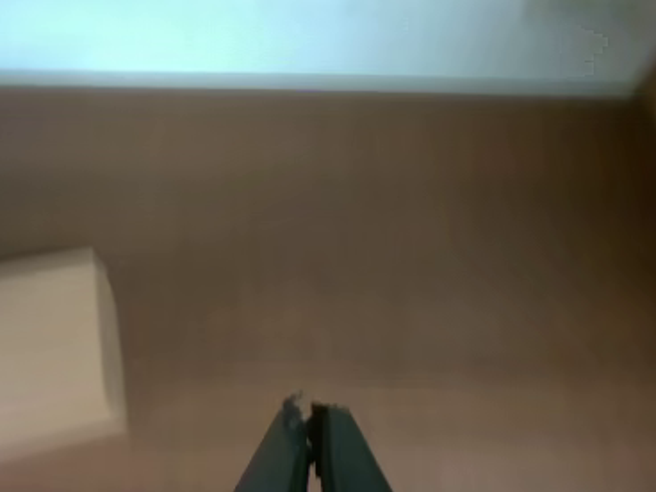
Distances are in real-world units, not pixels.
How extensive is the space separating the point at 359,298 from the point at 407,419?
0.454ft

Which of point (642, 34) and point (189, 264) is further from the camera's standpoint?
point (642, 34)

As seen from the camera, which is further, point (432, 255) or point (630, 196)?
point (630, 196)

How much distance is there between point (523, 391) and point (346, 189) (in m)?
0.306

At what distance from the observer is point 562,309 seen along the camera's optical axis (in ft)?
2.177

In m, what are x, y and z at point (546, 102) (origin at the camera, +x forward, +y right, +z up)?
(0.841, 0.318, 0.210)

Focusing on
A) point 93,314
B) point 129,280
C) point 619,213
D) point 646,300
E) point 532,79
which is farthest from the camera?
point 532,79

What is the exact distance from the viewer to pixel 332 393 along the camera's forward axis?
0.589 m

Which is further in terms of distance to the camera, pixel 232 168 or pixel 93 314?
pixel 232 168

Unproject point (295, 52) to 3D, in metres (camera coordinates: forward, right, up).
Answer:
(0.760, -0.044, 0.258)

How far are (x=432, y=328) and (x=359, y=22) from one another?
1.291ft

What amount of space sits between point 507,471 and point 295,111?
50.5cm

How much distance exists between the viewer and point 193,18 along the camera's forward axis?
27.68 inches

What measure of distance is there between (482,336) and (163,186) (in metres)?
0.411

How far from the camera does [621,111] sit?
84.4 cm

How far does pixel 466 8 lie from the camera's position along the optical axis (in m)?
0.721

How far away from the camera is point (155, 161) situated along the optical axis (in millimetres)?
717

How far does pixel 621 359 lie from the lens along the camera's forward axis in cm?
63.9

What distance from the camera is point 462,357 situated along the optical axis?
0.622m

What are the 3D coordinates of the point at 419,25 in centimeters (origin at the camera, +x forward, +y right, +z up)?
(73.8, 11.8, 28.5)

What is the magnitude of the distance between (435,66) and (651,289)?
1.300ft

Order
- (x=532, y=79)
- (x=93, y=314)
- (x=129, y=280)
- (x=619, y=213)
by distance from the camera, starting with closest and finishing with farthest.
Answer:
(x=93, y=314) → (x=129, y=280) → (x=619, y=213) → (x=532, y=79)

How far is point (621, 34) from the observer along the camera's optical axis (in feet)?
2.545
